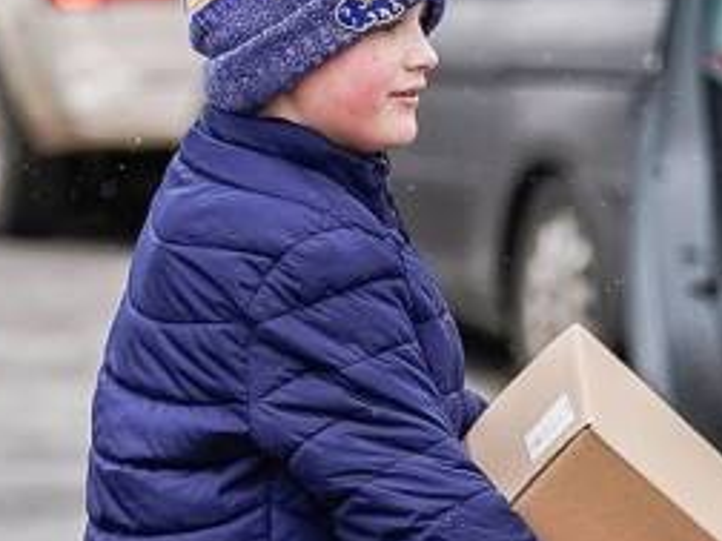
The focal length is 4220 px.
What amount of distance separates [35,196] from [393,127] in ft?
46.6

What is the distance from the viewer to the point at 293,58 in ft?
12.2

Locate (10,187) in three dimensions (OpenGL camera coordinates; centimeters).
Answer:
(-148, 35, -1776)

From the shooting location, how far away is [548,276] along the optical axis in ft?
37.4

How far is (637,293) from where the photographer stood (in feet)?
29.0

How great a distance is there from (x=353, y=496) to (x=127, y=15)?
1346 cm

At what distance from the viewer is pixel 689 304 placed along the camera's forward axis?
8537 millimetres

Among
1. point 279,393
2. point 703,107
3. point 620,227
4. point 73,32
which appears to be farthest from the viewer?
point 73,32

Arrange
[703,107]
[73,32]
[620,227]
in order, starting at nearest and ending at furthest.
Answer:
[703,107]
[620,227]
[73,32]

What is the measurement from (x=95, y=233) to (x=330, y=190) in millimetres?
14411

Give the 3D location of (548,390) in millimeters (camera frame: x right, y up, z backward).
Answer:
(170, -109, -3809)

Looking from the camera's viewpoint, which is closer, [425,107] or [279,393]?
[279,393]

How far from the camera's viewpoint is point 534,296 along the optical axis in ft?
37.8

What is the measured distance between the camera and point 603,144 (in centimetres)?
1061

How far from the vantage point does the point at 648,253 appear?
8749mm

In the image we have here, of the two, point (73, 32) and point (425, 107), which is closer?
point (425, 107)

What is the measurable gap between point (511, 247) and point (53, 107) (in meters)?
5.79

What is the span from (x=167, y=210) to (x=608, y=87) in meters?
6.77

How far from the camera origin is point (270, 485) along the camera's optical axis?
3.66m

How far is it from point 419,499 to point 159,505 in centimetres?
25

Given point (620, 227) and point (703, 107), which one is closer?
point (703, 107)

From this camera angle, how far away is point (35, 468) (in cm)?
1113

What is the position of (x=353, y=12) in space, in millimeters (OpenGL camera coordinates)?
(-6, 229, -3750)
